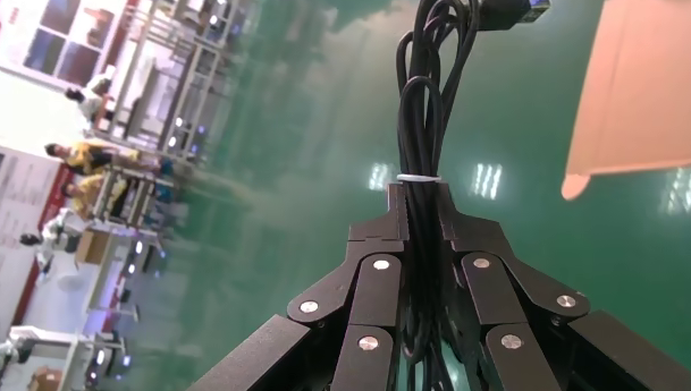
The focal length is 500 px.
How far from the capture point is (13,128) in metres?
3.234

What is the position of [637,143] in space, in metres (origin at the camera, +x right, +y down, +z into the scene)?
(0.276, -0.049, 0.443)

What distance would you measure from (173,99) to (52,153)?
2.651 feet

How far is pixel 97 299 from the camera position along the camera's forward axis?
3530 millimetres

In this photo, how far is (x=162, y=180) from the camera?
3517 mm

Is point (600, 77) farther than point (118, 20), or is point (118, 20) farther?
point (118, 20)

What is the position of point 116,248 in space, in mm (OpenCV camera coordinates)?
(-1555, 365, 3505)

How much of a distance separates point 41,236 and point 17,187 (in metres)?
0.344

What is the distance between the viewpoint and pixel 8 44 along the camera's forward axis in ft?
10.233

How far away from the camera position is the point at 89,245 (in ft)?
11.312

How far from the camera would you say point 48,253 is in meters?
3.384

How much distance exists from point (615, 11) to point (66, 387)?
3.874 m

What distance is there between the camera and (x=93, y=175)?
131.63 inches

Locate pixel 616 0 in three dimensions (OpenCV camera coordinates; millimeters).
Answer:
(290, -209, 500)

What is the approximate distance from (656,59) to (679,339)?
0.259 meters

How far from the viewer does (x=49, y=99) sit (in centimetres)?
326.2

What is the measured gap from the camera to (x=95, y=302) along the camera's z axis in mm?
3527

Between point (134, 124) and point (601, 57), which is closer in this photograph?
point (601, 57)

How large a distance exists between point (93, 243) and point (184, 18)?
1626 millimetres

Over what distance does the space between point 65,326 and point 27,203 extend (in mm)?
868

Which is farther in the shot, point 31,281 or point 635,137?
point 31,281
